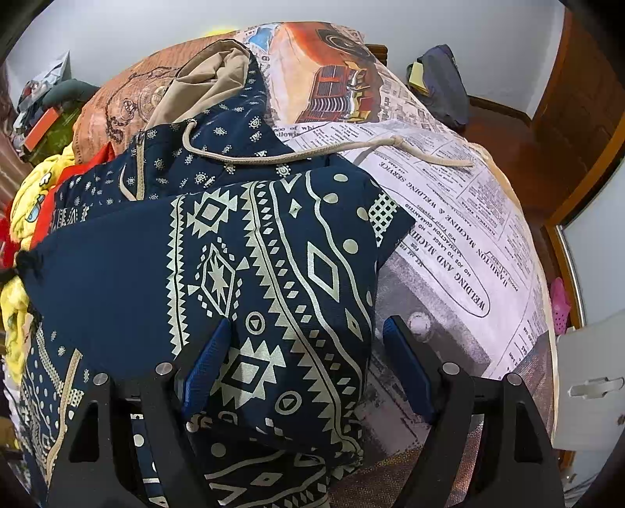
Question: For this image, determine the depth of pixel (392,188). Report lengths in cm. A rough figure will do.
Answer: 16 cm.

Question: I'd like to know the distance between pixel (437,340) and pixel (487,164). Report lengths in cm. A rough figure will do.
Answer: Straight line: 20 cm.

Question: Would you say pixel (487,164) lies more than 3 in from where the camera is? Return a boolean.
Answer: True

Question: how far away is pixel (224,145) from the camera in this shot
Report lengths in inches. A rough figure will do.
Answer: Close to 6 in.

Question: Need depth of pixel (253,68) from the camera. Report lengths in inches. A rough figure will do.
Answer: Its depth is about 11 in.

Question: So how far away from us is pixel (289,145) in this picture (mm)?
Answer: It's roughly 186 mm from the lens.

